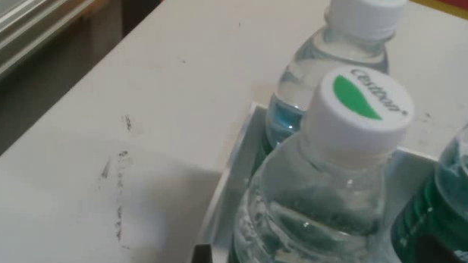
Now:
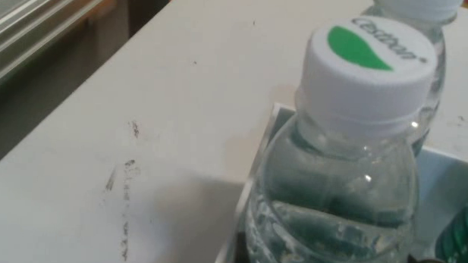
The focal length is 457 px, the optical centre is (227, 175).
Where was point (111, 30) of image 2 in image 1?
[104, 27]
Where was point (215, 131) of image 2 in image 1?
[200, 125]
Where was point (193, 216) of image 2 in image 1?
[180, 201]
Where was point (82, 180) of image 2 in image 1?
[79, 169]
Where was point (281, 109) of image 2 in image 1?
[257, 107]
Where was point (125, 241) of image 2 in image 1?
[119, 223]
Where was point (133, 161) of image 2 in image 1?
[126, 152]
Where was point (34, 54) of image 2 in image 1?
[31, 51]
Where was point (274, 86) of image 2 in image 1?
[256, 83]
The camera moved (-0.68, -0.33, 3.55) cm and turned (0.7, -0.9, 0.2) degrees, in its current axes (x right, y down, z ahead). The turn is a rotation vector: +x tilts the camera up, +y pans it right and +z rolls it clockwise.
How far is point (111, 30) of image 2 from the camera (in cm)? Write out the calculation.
Same point in image 1: (104, 27)
Lens distortion: small
Without the rotation = (104, 27) rotated by (-0.7, 0.9, -0.2) degrees = (112, 34)
Parallax in y = 34 - 30 = 4 px, too small to triangulate
Estimated depth ≈ 82.5 cm
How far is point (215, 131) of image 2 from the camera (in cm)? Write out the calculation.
Same point in image 1: (200, 125)
Lens distortion: small
Without the rotation = (200, 125) rotated by (-0.7, 0.9, -0.2) degrees = (207, 131)
Parallax in x = 207 - 215 = -8 px, too small to triangulate
Estimated depth ≈ 36.3 cm
